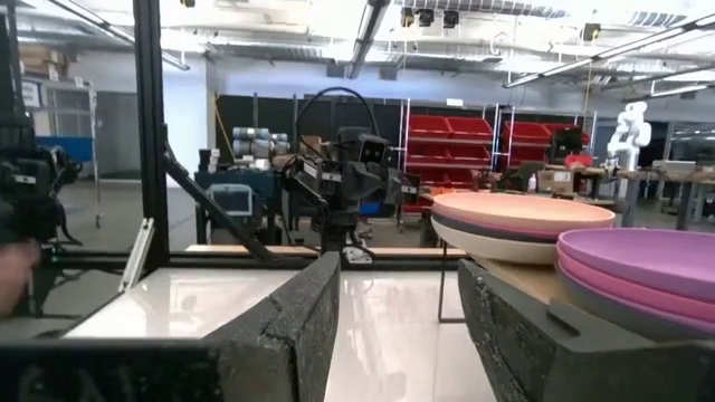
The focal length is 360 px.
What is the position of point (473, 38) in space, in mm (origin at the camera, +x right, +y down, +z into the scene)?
(1266, -1834, 4046)

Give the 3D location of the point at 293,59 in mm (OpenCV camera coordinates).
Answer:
(-833, -1770, 4498)

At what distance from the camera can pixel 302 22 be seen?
3908 mm

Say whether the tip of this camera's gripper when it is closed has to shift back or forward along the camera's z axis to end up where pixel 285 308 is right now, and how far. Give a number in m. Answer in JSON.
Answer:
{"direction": "back", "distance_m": 0.039}

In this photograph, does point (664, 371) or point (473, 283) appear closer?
point (664, 371)

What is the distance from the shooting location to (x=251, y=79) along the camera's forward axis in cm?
451.3

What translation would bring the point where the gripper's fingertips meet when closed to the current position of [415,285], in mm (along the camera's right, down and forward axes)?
(92, 137, 569)

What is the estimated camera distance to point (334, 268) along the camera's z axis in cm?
9.4

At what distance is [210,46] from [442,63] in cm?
282.4

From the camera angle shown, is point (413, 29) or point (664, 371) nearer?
point (664, 371)

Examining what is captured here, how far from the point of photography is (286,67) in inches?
179.40

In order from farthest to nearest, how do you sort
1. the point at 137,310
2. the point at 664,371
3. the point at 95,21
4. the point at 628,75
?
the point at 628,75 → the point at 95,21 → the point at 137,310 → the point at 664,371

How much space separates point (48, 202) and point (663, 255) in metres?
0.916

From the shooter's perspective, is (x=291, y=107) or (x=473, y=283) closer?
(x=473, y=283)

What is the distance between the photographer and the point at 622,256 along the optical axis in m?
0.295

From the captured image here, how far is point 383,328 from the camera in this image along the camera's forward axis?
0.518 m

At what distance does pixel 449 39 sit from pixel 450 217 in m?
4.183

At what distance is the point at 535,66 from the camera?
438.6cm

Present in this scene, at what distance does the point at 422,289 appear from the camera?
2.153ft

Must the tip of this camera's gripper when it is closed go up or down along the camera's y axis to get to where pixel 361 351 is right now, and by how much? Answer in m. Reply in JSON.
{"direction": "down", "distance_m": 0.172}

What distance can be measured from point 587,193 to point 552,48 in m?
1.809

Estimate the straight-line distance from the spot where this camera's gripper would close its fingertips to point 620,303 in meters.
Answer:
0.187

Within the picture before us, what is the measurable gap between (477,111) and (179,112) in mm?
3381

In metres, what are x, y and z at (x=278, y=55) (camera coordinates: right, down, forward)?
(-1.005, -1.810, 4.457)

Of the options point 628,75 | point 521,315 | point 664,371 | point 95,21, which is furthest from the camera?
point 628,75

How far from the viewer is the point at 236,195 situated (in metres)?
2.507

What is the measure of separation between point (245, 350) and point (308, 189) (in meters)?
0.728
